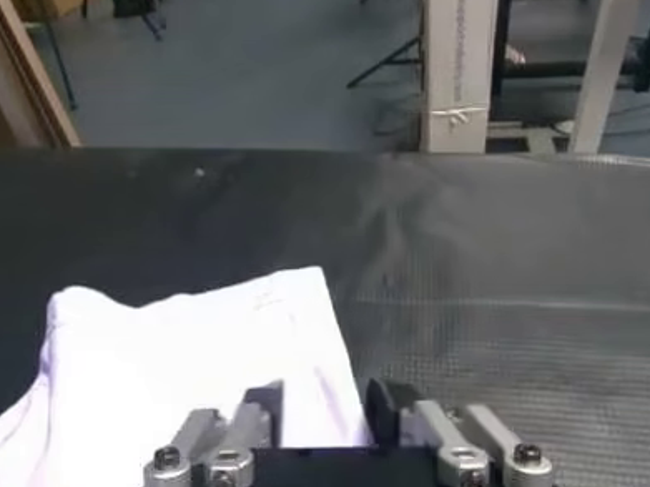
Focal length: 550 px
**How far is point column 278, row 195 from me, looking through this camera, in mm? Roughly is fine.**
Estimated at 341 millimetres.

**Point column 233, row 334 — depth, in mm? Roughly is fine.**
The depth is 265 millimetres.

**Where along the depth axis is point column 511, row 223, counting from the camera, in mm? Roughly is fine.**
I'd estimate 299 millimetres.

